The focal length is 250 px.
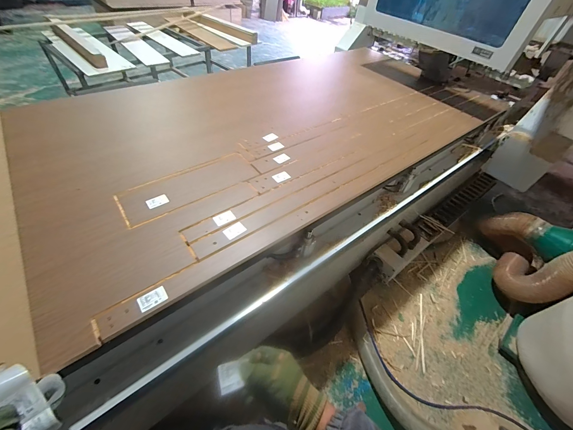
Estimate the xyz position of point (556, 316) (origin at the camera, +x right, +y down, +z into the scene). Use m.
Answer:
(1.369, 0.514, 1.286)

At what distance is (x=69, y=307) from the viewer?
603mm

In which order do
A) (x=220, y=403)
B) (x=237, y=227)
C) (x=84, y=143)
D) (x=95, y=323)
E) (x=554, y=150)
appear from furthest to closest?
(x=554, y=150) > (x=220, y=403) > (x=84, y=143) > (x=237, y=227) > (x=95, y=323)

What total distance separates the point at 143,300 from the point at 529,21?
1819mm

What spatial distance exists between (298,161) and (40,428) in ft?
3.08

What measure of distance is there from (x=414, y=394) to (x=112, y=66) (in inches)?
120.36

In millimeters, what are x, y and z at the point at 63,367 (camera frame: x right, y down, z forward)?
(-455, 311, 518)

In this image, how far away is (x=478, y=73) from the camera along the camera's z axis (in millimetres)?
1892

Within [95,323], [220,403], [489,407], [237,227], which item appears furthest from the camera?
[489,407]

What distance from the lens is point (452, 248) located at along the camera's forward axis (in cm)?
201.3

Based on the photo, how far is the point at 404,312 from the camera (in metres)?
1.68

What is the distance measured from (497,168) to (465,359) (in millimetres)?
1276

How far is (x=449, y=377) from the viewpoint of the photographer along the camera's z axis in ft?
4.72

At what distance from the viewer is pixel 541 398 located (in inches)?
54.15

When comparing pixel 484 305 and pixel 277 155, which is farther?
pixel 484 305

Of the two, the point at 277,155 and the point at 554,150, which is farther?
the point at 554,150

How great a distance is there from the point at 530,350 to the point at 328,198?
150.8 centimetres

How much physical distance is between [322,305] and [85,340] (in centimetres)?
117.2

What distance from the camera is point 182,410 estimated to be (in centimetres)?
114.4

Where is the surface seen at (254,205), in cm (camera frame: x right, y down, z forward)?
(-10.9, -3.3, 85.4)

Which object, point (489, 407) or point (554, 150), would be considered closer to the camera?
point (489, 407)

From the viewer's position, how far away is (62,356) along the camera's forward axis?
20.73 inches

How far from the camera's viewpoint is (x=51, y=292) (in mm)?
617
